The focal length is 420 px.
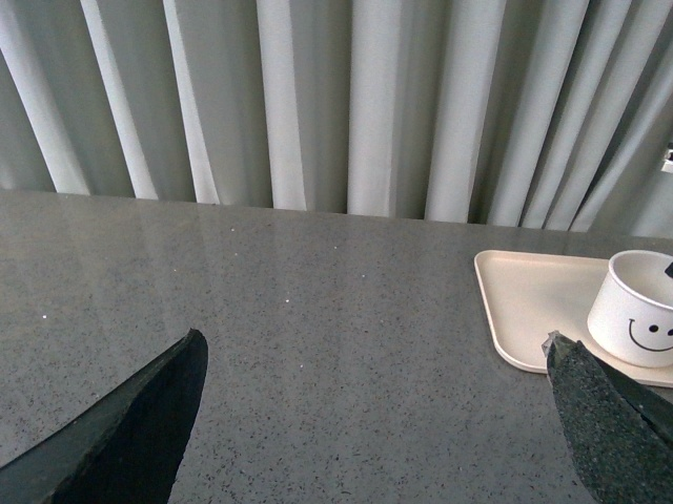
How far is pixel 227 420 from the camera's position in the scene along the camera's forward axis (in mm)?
364

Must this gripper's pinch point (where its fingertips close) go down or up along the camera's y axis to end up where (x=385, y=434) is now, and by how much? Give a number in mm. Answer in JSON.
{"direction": "down", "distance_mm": 128}

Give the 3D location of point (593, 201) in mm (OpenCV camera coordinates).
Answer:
(405, -90, 654)

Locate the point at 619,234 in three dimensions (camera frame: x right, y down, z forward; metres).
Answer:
(0.459, -0.039, 0.672)

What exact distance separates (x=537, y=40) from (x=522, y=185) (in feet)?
0.676

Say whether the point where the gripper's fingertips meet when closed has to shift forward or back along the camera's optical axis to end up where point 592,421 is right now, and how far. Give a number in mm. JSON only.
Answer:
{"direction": "back", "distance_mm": 19}

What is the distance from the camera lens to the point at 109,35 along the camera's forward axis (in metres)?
0.583

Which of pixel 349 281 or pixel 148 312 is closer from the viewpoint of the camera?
pixel 148 312

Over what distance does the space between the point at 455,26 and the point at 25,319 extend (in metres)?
0.643

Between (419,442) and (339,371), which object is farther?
(339,371)

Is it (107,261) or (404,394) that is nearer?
(404,394)

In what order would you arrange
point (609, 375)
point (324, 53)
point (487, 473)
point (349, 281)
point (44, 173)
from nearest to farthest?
point (609, 375) → point (487, 473) → point (349, 281) → point (324, 53) → point (44, 173)

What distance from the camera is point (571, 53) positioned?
534mm

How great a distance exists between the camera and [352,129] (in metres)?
0.650

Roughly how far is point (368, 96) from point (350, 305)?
12.01 inches

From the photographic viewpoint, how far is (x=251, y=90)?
653mm

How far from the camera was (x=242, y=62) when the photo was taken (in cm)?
63.0

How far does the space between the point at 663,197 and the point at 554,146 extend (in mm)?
195

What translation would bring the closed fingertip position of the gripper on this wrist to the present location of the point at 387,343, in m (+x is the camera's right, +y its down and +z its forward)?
(0.046, 0.070, 0.349)

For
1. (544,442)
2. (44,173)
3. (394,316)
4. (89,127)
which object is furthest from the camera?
(44,173)

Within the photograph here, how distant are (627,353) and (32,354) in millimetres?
613

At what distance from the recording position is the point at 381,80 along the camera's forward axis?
1.911ft

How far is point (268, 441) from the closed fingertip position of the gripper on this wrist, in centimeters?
28.6

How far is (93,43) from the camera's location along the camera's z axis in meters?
0.599

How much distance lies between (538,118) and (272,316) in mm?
458

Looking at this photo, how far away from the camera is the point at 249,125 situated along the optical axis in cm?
68.9

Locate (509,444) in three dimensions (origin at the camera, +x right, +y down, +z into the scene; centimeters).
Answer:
(14.6, 15.7, 35.0)
